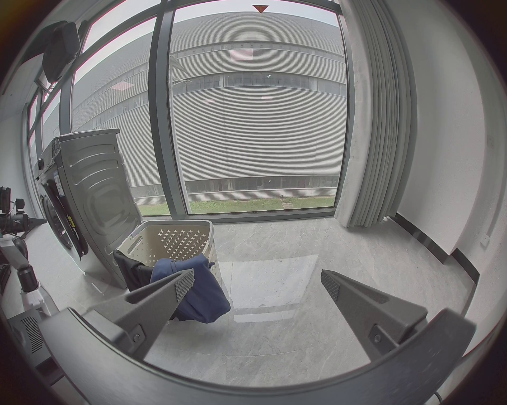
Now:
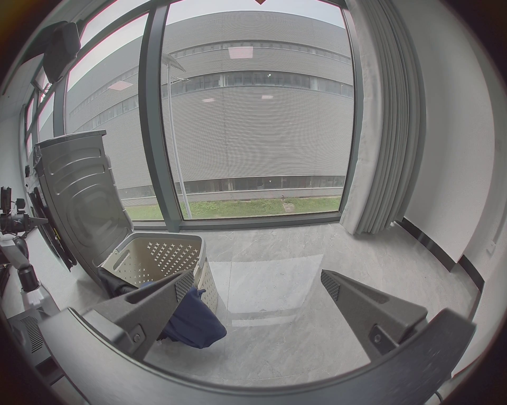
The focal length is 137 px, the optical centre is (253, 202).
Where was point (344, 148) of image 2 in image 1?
[340, 148]
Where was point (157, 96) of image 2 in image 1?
[165, 98]
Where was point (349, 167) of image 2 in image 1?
[342, 165]
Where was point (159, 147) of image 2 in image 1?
[167, 146]
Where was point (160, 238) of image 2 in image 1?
[171, 225]
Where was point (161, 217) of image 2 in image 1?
[167, 212]
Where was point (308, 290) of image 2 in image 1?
[304, 275]
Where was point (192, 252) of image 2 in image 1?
[200, 237]
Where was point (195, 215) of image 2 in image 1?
[197, 212]
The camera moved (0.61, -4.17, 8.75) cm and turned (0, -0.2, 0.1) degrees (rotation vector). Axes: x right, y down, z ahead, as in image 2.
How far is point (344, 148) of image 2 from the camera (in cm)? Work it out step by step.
In image 1: (340, 148)
Lens distortion: too large to triangulate
Estimated depth ≈ 93.3 cm
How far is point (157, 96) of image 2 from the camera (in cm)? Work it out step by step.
In image 1: (165, 98)
Lens distortion: too large to triangulate
Estimated depth ≈ 65.7 cm
